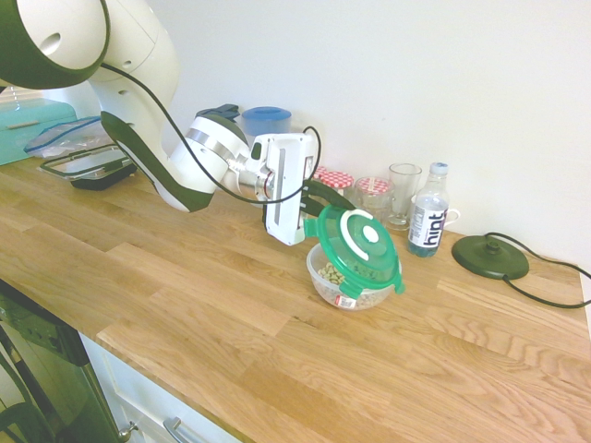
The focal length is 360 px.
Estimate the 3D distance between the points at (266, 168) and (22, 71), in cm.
41.3
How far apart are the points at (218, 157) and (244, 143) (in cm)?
6.8
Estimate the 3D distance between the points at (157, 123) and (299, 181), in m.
0.238
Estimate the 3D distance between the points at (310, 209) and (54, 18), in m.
0.426
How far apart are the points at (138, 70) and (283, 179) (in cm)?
28.6
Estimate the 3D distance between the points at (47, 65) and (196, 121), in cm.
36.4
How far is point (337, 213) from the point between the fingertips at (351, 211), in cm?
2.2
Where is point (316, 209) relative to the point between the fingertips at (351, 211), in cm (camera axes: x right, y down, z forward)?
-5.4, -0.6, 3.1
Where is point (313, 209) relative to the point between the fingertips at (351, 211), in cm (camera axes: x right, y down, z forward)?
-5.9, -0.6, 3.5
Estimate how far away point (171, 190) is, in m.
0.569
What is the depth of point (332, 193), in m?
0.586
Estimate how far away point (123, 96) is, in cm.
42.1
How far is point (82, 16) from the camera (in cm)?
27.6
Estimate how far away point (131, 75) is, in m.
0.403
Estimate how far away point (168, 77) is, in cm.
44.7
